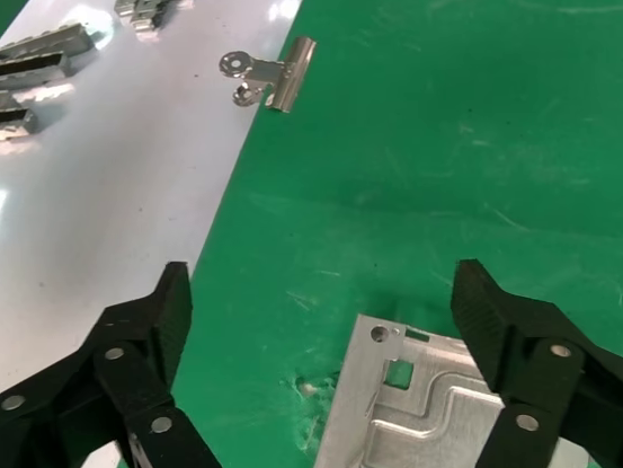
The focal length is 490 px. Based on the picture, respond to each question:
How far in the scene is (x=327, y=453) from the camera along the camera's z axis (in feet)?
0.684

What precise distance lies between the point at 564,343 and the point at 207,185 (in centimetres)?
36.8

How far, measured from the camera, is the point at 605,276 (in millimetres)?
248

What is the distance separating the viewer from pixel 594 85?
12.38 inches

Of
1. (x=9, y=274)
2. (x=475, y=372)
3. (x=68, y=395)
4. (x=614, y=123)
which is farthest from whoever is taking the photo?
(x=9, y=274)

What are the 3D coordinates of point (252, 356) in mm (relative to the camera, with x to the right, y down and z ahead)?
(-31, 63, 249)

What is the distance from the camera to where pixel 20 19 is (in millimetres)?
635

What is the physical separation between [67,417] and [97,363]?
0.043 ft

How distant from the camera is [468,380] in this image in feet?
0.740

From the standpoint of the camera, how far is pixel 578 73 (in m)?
0.321

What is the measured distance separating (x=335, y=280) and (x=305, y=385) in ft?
0.192

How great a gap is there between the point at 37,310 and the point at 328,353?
277mm

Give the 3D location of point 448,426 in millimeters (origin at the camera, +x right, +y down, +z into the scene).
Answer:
(60, 85, 217)

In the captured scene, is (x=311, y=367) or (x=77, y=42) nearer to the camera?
(x=311, y=367)

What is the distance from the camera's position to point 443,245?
269 mm

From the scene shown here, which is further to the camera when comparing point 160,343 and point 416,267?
point 416,267

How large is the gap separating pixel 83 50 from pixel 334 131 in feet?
1.366

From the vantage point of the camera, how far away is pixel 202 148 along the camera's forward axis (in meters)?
0.470

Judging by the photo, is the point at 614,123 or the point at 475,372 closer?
the point at 475,372

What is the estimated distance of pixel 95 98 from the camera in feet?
1.754

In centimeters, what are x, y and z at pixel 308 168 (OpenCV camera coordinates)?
(-0.3, -4.1, 31.0)

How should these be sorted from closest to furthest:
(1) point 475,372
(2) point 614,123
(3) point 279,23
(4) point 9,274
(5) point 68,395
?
(5) point 68,395 < (1) point 475,372 < (2) point 614,123 < (4) point 9,274 < (3) point 279,23

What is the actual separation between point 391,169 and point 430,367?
12.3cm
